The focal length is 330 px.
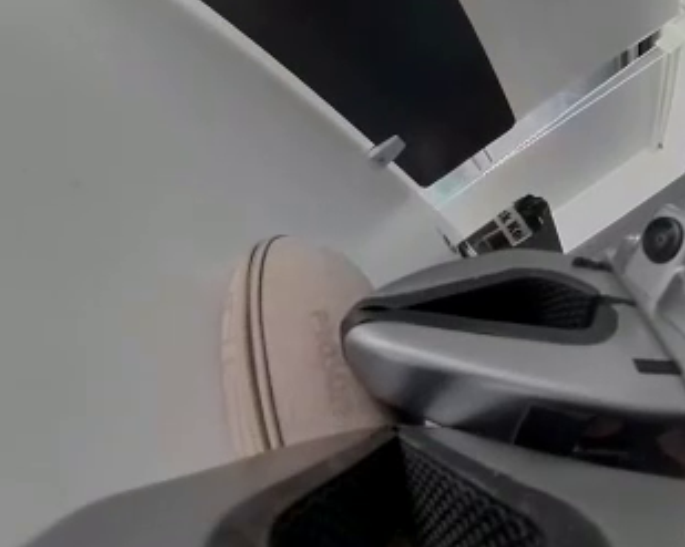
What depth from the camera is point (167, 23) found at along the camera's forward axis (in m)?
0.272

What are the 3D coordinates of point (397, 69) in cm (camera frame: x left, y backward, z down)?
(-7.3, -43.5, -29.8)

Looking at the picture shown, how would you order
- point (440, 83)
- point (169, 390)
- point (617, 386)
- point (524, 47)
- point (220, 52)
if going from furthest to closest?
point (524, 47)
point (440, 83)
point (220, 52)
point (169, 390)
point (617, 386)

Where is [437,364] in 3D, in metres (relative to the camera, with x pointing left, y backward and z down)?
(-0.025, -0.084, 0.024)

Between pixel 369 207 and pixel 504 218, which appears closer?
pixel 369 207

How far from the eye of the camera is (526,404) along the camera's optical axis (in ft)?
0.239

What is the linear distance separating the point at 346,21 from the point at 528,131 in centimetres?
84.8

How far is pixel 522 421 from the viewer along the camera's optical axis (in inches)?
2.98

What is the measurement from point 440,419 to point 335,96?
47.9cm

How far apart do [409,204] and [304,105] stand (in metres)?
0.255

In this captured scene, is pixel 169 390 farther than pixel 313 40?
No

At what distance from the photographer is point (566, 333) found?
8.4cm

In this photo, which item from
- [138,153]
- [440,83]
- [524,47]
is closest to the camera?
[138,153]

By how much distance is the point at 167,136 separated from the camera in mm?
209

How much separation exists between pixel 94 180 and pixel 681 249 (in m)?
0.253

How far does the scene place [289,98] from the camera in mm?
408

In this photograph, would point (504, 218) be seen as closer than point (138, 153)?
No

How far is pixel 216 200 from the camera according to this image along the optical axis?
0.218 metres

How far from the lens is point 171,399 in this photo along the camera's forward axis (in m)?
0.134

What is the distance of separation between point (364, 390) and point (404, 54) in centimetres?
46.8

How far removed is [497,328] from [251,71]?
0.404 meters

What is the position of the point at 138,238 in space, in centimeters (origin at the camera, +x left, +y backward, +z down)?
(10.3, -16.0, -1.7)

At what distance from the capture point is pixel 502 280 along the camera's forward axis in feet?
0.374
